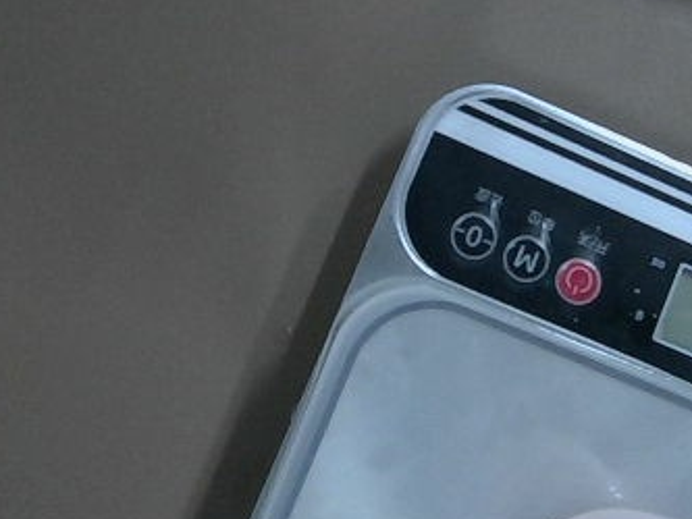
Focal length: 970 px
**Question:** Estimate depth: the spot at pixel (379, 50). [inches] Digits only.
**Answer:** 10.2

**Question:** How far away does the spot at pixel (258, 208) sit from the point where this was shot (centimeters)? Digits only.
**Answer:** 25.9

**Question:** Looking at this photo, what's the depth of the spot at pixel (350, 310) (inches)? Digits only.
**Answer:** 9.1

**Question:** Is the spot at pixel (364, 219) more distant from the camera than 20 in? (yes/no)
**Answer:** no

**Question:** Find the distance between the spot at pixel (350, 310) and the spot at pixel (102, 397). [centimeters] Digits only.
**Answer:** 7.2

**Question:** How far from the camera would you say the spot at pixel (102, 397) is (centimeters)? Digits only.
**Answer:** 25.7

